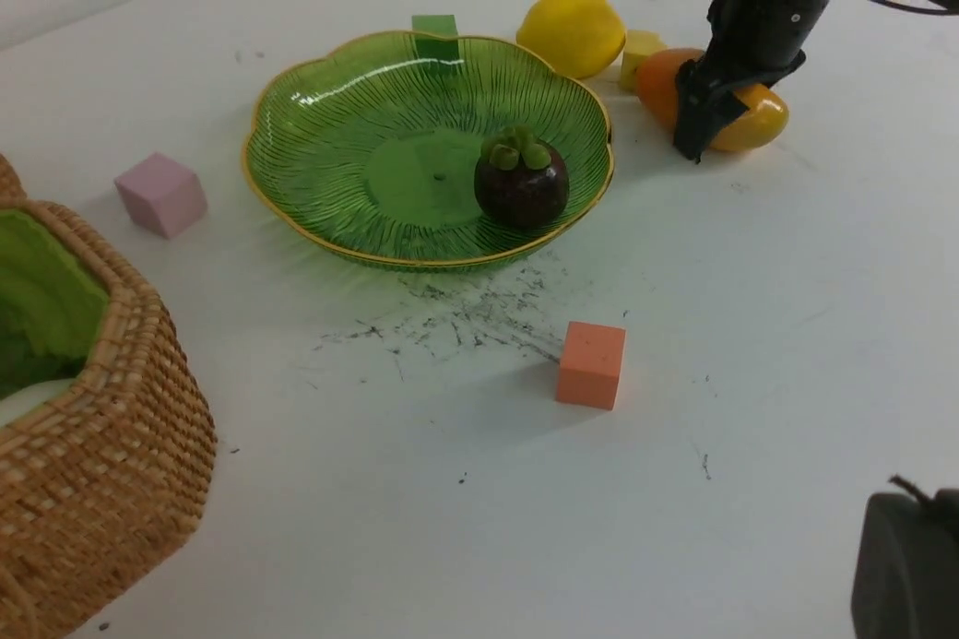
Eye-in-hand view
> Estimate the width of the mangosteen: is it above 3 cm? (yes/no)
yes
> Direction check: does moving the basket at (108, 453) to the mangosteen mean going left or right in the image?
right
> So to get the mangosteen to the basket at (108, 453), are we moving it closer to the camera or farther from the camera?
closer
